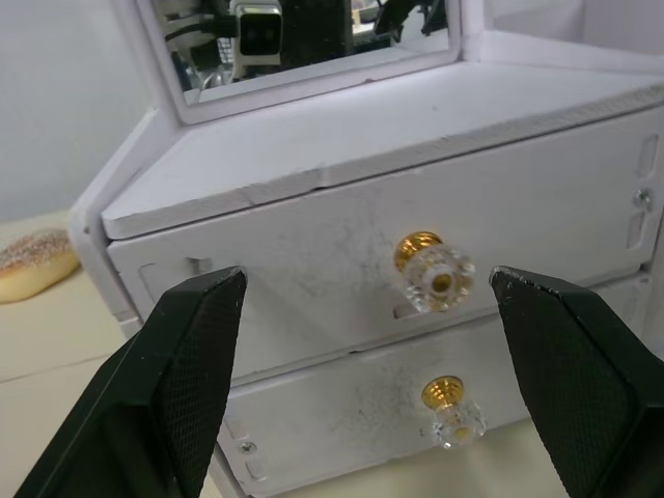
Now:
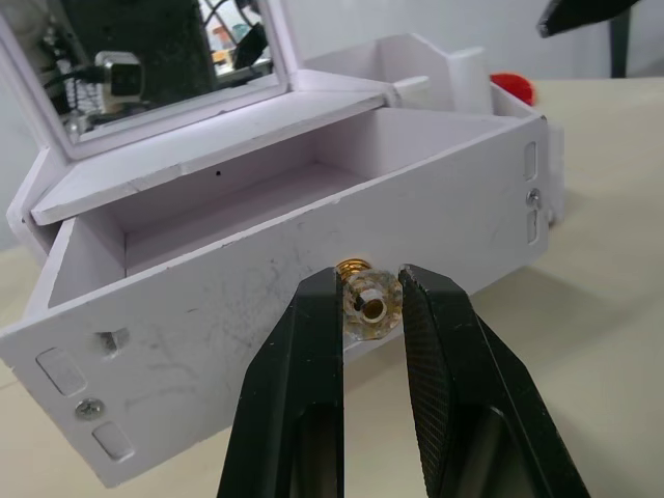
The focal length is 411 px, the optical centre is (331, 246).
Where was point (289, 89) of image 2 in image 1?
[461, 58]
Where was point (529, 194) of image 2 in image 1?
moved
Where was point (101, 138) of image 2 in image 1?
[224, 100]
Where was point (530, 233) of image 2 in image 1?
moved
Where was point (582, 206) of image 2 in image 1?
out of view
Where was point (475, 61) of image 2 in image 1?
out of view
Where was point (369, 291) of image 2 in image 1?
moved
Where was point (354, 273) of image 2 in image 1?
moved
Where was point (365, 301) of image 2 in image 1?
moved
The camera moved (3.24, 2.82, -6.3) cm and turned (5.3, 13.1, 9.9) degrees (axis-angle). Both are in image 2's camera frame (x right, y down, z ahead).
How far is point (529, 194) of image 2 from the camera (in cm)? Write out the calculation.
Same point in image 1: it moved, so can't triangulate
Estimated depth ≈ 13.1 cm
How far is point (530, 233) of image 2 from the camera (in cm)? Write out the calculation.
Same point in image 1: it moved, so can't triangulate
Estimated depth ≈ 13.8 cm
